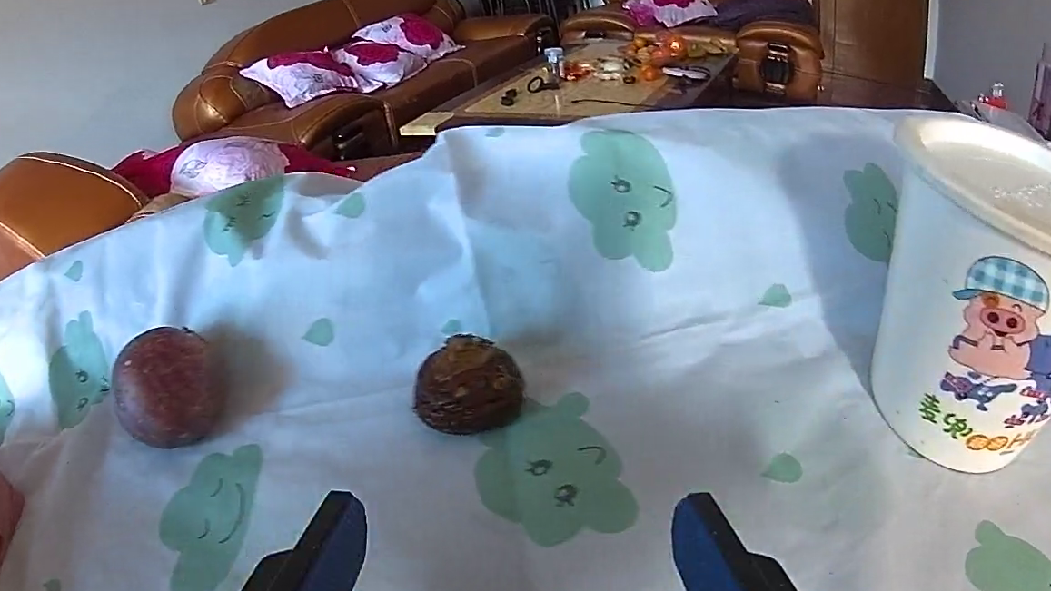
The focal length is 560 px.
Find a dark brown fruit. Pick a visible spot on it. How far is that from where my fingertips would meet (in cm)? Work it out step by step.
Where the fingertips would meet: at (522, 509), depth: about 12.9 cm
Dark brown fruit: at (471, 383), depth: about 18.5 cm
Ahead = object depth - fingertip depth = 18.5 - 12.9 = 5.6 cm
Right of the fingertips: about -1.6 cm
Down from the fingertips: about -2.7 cm
Distance = sqrt(ahead^2 + right^2 + down^2) = sqrt(5.6^2 + (-1.6)^2 + (-2.7)^2) = 6.4 cm
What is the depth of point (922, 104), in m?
2.760
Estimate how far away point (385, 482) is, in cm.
18.1
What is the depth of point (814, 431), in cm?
17.1
